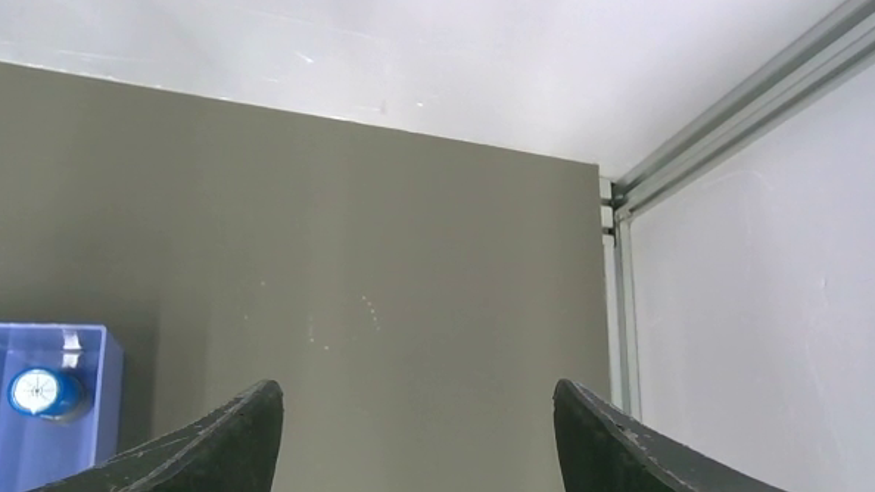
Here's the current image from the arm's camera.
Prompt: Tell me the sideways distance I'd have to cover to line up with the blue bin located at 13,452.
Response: left by 26.0cm

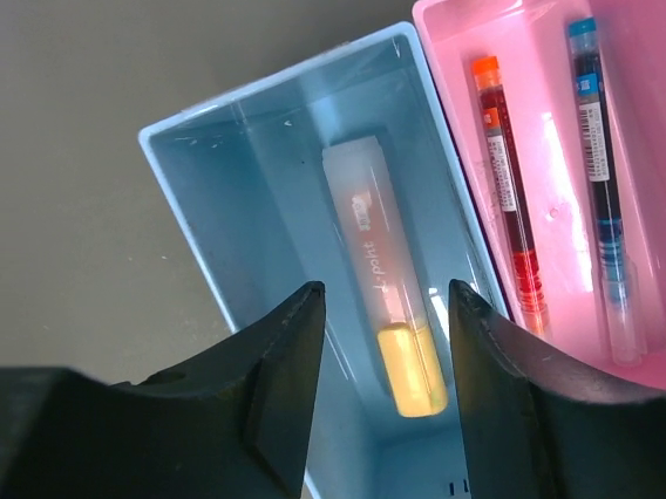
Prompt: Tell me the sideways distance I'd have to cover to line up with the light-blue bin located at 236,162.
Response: left by 5.3cm

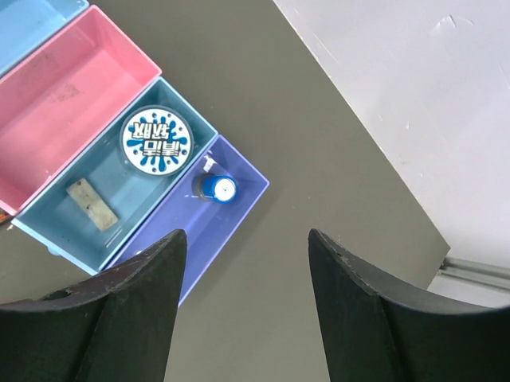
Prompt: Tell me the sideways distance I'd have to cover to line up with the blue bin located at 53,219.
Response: left by 19.1cm

